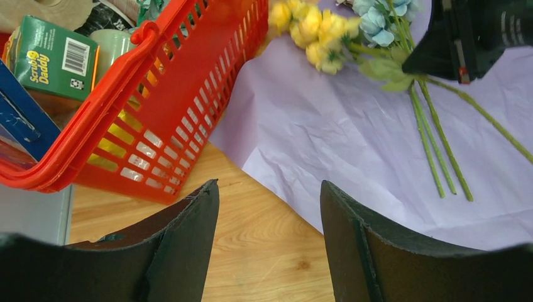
1. If the wrist camera were remounted upside down, on which side of the leafy flower stem at [417, 107] would the gripper show up in its photos, right or left?
right
2. Which way should the camera turn, right or left, for the leafy flower stem at [417, 107] to leave the frame before whatever is at the centre of the current view does?
left
